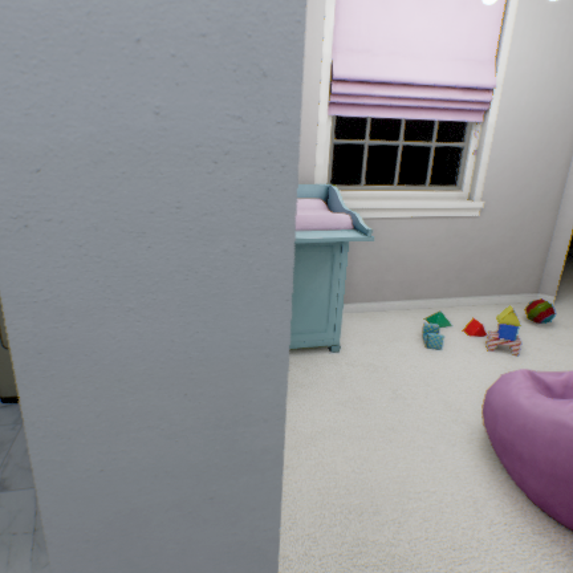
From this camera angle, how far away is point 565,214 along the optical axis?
11.0 ft

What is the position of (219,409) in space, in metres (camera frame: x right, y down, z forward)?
(-0.10, 0.18, 0.64)

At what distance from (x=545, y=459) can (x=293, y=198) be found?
5.04 feet

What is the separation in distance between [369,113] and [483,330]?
1.68m

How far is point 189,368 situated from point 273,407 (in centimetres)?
15

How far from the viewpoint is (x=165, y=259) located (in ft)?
1.77

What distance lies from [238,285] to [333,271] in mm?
1956

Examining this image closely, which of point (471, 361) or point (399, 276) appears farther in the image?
point (399, 276)

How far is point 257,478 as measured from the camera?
0.71 m

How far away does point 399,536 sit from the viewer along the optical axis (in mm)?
1548

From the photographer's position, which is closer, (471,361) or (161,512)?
(161,512)

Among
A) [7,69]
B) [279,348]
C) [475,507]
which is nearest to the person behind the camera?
[7,69]

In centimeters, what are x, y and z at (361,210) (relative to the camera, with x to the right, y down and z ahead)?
(52, -54, 297)

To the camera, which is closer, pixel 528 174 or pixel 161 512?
pixel 161 512

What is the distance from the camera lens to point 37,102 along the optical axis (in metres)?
0.44

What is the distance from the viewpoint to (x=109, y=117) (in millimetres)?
466

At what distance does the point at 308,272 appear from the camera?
2.47 m

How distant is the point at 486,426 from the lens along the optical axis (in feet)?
6.19

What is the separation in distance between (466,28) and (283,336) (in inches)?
117

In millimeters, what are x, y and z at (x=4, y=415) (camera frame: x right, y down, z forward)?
(-1337, 607, 2018)

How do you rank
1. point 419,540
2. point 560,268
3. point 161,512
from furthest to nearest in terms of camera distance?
point 560,268
point 419,540
point 161,512

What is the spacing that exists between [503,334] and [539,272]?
3.72 feet

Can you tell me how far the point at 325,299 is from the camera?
8.39 ft
